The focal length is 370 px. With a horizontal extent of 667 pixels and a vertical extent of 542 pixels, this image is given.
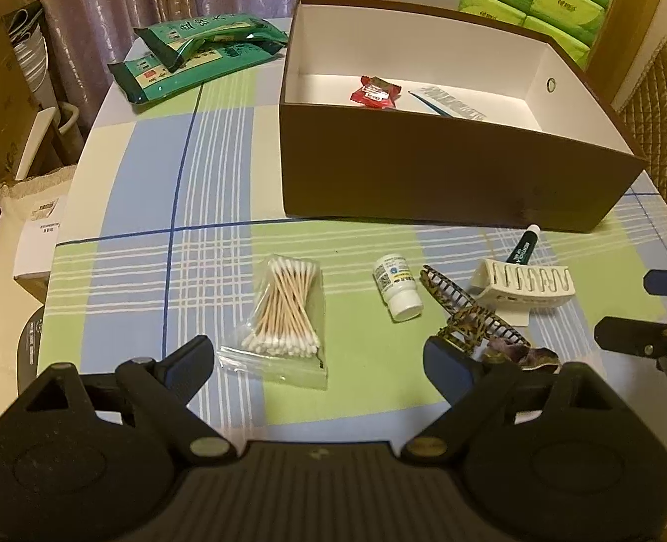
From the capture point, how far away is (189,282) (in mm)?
286

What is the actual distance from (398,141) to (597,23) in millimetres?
545

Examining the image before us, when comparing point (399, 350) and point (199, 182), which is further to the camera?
point (199, 182)

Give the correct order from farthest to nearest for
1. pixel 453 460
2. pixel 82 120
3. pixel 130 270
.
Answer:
pixel 82 120, pixel 130 270, pixel 453 460

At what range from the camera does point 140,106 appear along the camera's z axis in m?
0.392

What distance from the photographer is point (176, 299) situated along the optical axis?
277 mm

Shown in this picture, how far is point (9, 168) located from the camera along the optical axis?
71.0 centimetres

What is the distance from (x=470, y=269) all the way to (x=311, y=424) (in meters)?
0.188

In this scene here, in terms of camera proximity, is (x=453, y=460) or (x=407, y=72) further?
(x=407, y=72)

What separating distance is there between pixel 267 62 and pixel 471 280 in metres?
0.403

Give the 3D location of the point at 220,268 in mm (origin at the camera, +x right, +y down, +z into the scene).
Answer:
(-93, -2, 295)

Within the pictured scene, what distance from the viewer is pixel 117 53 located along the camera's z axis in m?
1.108

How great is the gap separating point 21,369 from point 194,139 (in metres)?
0.338

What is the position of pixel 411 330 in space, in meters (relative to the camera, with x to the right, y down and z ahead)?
(0.060, 0.046, 0.281)

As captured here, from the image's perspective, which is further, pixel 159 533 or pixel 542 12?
pixel 542 12

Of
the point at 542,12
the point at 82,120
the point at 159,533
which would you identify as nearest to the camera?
the point at 159,533

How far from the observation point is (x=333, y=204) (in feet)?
1.019

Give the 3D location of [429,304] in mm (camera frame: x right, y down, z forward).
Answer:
(78, 28, 293)

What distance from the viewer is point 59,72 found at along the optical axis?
1.090 meters

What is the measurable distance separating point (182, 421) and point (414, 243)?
281mm

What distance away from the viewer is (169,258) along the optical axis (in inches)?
11.64

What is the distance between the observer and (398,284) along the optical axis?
272 mm
